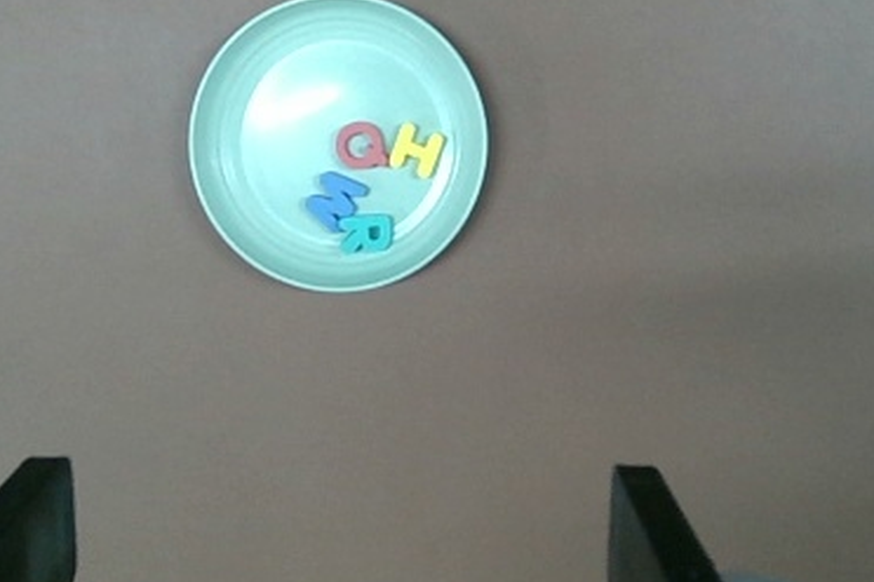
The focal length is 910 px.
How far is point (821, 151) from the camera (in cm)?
61.6
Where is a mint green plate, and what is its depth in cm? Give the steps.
Location: (325, 62)
Edge pixels: (189, 141), (487, 141)
Apparent span = 487 - 189 = 298 px
Actual span ≈ 20.0 cm
Distance = focal length · actual span / apparent span = 910 · 20.0 / 298 = 61.1 cm
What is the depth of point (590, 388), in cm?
63.3
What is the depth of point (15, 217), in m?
0.65
